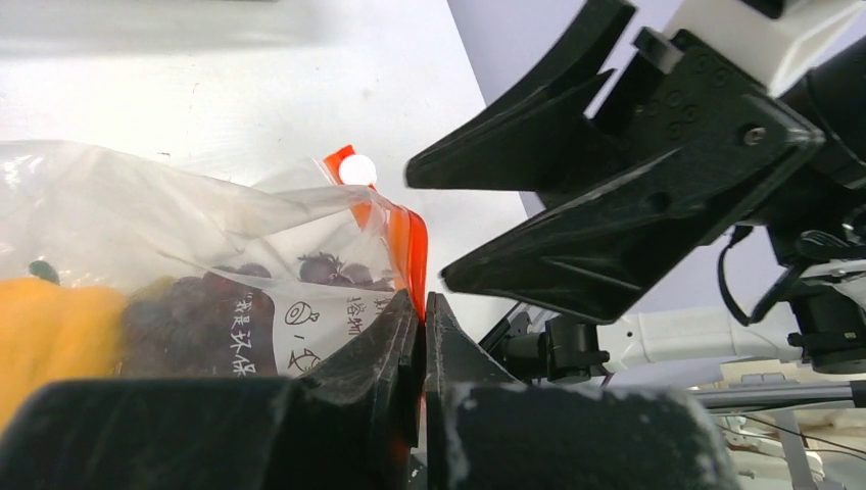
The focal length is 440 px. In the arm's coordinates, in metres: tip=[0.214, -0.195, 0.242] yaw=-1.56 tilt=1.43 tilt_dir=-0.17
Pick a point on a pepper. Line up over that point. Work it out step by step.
Pepper: pixel (61, 332)
Where the gripper would land: (143, 375)
Offset right in the picture ≈ -0.049 m
Offset up in the picture ≈ 0.019 m
Picture right, in the arm's axes = (cos(yaw), sin(yaw)) = (cos(-1.56), sin(-1.56)) = (0.011, -1.000)
Picture up, in the arm's axes = (-sin(yaw), cos(yaw)) = (1.000, 0.011)
Move = offset right * picture right + offset up * picture up = -0.049 * (0.011, -1.000) + 0.019 * (1.000, 0.011) = (0.018, 0.049) m
Target = tip + move = (0.214, -0.195) + (0.018, 0.049) = (0.232, -0.146) m
Length of the move = sqrt(0.018^2 + 0.049^2) = 0.052 m
Already lined up (within 0.02 m)? 0.052 >= 0.02, so no
